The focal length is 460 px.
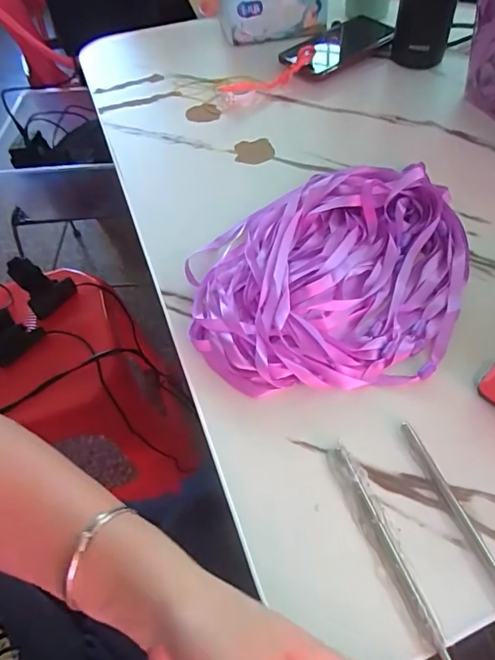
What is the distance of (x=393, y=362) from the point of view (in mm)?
341

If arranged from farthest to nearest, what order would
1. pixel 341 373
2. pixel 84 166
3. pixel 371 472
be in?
pixel 84 166, pixel 341 373, pixel 371 472

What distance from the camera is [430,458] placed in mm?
305

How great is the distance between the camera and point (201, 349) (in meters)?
0.351

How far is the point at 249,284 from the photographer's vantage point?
1.257 feet

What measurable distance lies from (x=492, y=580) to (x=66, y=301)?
24.49 inches

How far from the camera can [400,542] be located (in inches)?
11.09

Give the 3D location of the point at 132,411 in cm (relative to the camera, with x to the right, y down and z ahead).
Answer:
(-16.7, 11.7, 68.6)

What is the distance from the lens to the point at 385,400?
1.069 feet

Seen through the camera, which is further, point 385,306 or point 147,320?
point 147,320

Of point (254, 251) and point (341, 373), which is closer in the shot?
point (341, 373)

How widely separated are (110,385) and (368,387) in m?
0.436

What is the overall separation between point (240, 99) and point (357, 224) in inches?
10.17

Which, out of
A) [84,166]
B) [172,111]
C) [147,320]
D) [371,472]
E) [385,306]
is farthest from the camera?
[147,320]

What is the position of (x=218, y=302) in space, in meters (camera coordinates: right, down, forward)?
(-0.022, -0.022, 0.359)

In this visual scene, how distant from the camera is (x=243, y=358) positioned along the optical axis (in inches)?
13.37

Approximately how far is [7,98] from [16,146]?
9.0 cm

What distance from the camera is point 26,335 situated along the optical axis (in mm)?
650

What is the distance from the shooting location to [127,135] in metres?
0.535

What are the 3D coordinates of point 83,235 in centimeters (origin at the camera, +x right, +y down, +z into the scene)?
(-49.7, -29.1, 141.2)

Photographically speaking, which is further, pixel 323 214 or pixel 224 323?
pixel 323 214

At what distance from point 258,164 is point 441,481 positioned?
35.7cm

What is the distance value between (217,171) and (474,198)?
0.292 m
